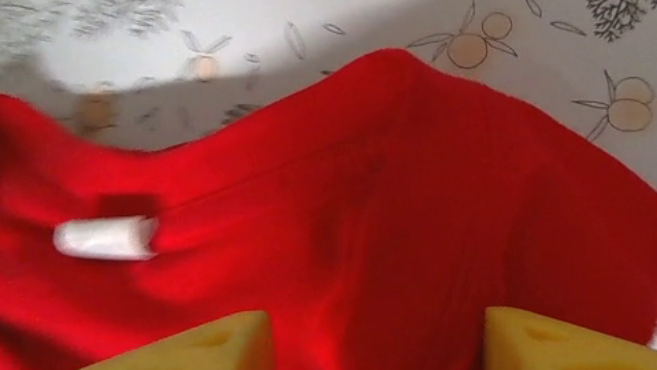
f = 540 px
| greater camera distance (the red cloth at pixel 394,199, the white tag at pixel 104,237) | white tag |
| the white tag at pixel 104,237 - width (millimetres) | 11 |
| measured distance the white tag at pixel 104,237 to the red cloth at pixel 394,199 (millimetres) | 79 |
